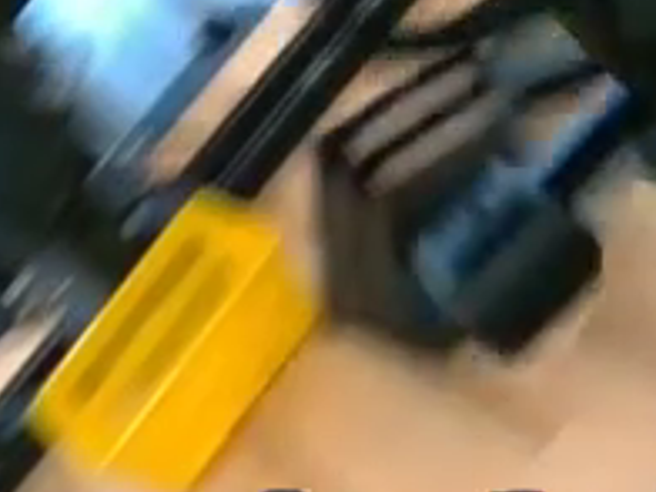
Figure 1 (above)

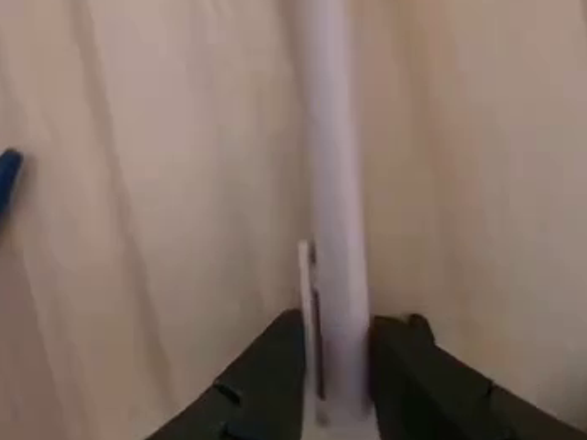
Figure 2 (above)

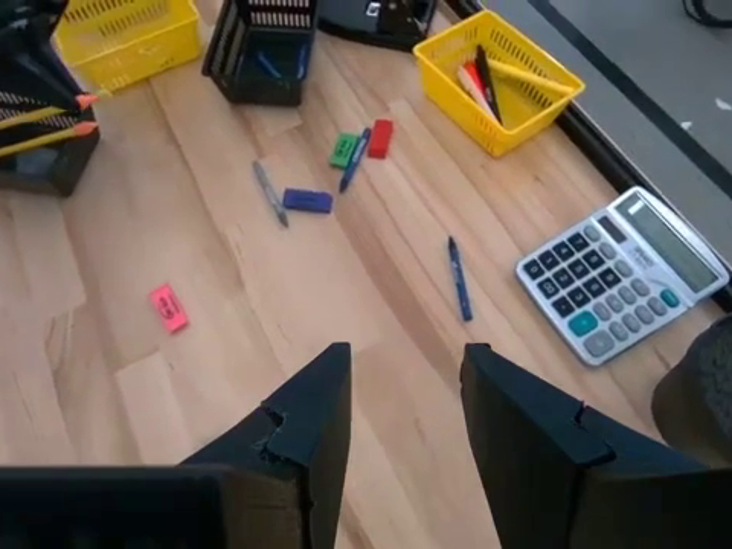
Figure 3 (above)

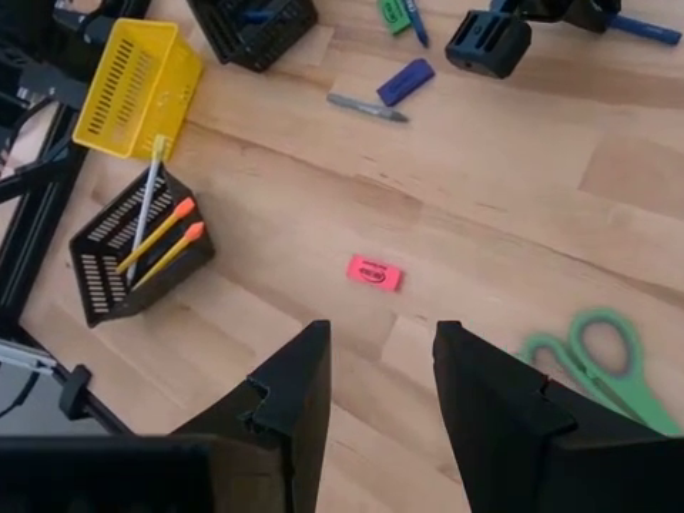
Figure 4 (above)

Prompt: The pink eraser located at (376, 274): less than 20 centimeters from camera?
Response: No

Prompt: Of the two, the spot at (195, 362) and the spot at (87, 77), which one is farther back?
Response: The spot at (87, 77)

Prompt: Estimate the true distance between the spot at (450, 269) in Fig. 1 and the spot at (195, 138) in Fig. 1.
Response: 60.6 centimeters

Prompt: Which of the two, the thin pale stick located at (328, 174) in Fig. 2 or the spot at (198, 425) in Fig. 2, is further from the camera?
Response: The thin pale stick located at (328, 174) in Fig. 2

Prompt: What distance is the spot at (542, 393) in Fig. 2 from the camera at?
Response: 10.3 centimeters

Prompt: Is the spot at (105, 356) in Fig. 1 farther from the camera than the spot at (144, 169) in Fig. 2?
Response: Yes

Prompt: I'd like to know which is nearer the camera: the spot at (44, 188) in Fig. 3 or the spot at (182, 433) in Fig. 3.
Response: The spot at (182, 433) in Fig. 3

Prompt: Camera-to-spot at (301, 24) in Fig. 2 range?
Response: 9.1 centimeters

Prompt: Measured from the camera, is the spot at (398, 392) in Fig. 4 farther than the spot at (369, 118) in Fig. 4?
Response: No

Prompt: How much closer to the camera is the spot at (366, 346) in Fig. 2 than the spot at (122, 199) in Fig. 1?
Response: 62.6 centimeters

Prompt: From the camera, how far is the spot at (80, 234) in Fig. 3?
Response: 50.0 centimeters

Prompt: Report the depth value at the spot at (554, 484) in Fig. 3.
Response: 6.7 centimeters

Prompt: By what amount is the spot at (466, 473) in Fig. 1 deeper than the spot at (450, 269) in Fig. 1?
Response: 21.1 centimeters

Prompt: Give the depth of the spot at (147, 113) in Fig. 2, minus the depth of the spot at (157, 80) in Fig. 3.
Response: -49.3 centimeters

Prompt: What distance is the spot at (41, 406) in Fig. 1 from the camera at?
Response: 60.3 centimeters

